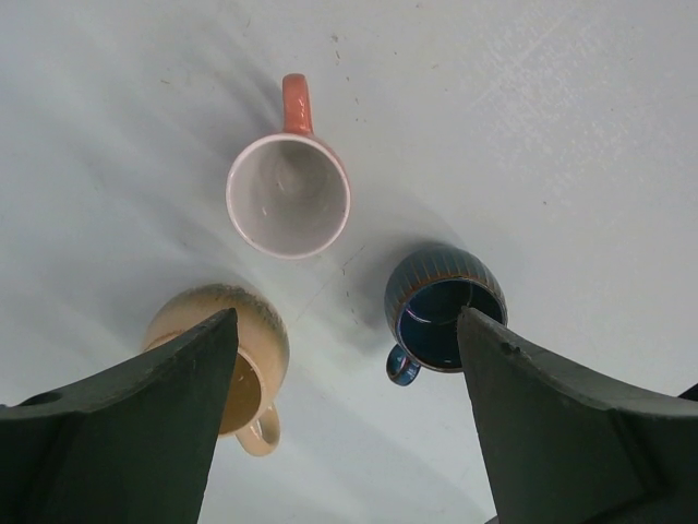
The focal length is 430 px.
Q: If this photo were printed on clear film and viewed from the back, would the cream ceramic mug located at 251,417 be on the left or right of the dark blue mug located at 420,277?
A: right
Q: Which direction, left or right, do you sweep the dark blue mug located at 420,277 to get it closer to the gripper, as the camera sees it?
A: left
